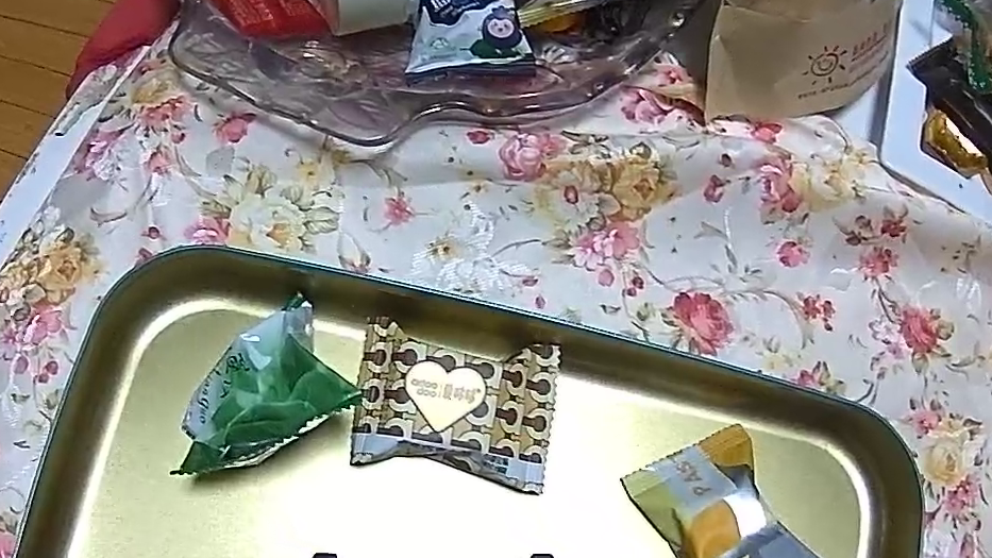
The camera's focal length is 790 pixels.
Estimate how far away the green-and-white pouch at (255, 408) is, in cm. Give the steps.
Physical size ≈ 3.6 cm
Edge pixels: (223, 355), (280, 448)
Apparent size = √((280 − 223)² + (448 − 355)²) = 109 px
Depth = focal length × physical size ÷ apparent size = 790 × 3.6 ÷ 109 = 26.1 cm
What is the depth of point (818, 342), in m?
0.297
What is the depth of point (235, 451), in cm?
24.9
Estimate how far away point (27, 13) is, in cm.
68.0
